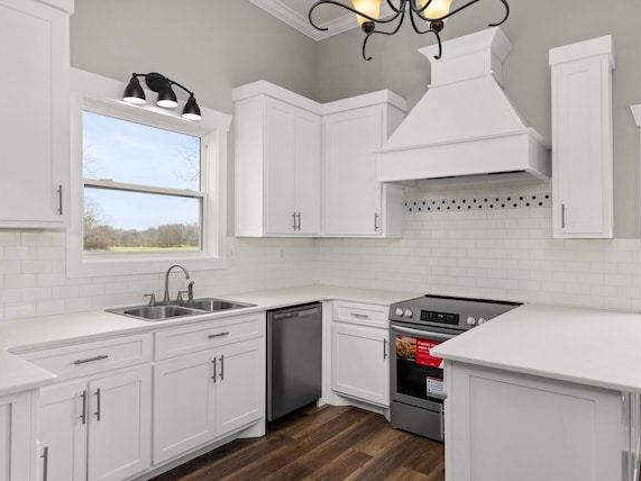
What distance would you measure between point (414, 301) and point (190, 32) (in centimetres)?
262

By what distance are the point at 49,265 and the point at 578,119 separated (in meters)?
3.30

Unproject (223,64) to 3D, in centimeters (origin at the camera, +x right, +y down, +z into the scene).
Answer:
(-78, -141, 360)

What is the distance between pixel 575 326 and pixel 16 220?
2861mm

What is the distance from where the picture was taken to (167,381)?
247 centimetres

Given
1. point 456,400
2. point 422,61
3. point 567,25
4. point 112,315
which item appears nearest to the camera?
point 456,400

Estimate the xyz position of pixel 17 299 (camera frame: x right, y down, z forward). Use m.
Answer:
(-1.65, 0.32, 2.43)

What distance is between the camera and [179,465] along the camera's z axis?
2648mm

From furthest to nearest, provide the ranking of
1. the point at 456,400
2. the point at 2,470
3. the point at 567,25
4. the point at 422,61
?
the point at 422,61, the point at 567,25, the point at 456,400, the point at 2,470

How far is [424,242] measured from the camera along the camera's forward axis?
388 cm

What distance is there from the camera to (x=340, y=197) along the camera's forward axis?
13.0ft

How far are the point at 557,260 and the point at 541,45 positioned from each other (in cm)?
156

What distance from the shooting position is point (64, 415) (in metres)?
2.05

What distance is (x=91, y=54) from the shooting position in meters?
2.75

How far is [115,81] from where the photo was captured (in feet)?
9.33

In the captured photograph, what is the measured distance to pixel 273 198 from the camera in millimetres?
3622

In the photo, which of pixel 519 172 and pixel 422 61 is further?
pixel 422 61

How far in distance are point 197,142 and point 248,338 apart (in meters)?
1.63

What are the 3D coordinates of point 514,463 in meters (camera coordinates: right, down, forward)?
(0.77, 0.88, 1.80)

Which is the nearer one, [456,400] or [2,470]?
[2,470]

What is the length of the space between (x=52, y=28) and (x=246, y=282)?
2250mm

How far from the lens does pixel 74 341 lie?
6.82ft

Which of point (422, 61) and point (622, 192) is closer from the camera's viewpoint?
point (622, 192)
